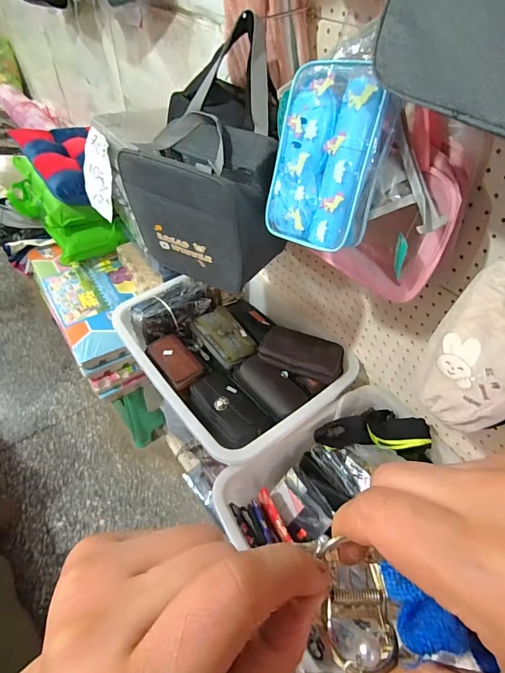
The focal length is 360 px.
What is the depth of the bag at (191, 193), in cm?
62.1
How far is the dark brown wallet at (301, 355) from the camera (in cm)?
84.1
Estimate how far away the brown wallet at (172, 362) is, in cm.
85.6
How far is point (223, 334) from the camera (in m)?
0.890
